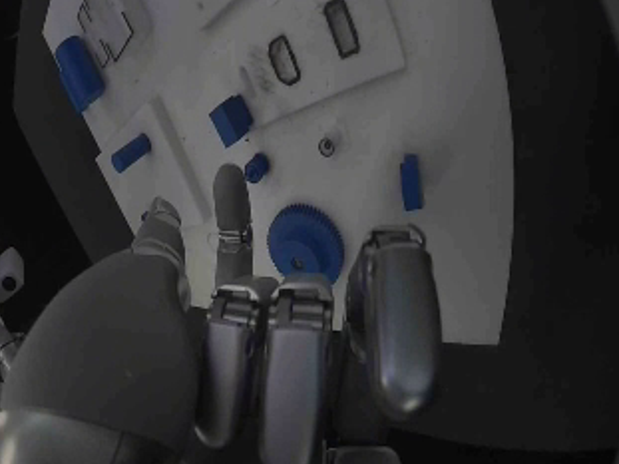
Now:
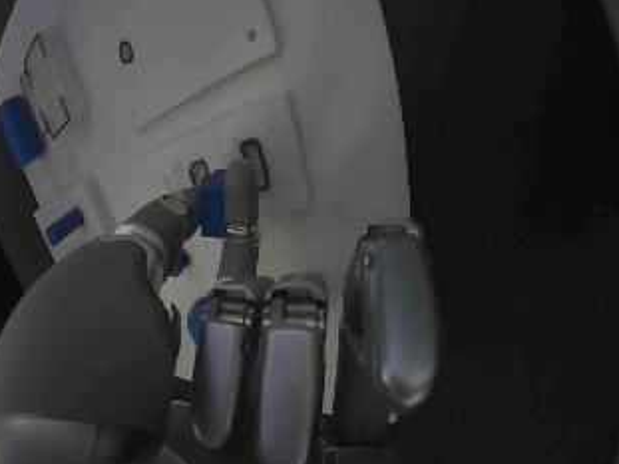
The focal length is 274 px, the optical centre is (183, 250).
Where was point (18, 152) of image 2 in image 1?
[78, 91]
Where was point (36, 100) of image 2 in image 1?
[95, 32]
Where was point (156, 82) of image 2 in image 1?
out of view
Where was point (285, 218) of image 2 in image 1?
[377, 88]
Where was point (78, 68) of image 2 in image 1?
out of view
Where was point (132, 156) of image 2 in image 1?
[202, 59]
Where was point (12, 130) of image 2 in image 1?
[71, 66]
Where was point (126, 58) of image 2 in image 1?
out of view
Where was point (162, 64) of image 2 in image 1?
out of view
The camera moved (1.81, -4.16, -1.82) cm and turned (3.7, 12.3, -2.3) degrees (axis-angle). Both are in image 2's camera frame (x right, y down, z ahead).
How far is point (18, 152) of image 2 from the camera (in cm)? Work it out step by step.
Match in image 1: (78, 91)
Lens distortion: too large to triangulate
Depth ≈ 25.3 cm
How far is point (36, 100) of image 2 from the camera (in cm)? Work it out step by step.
Match in image 1: (95, 32)
Lens distortion: too large to triangulate
Depth ≈ 22.3 cm
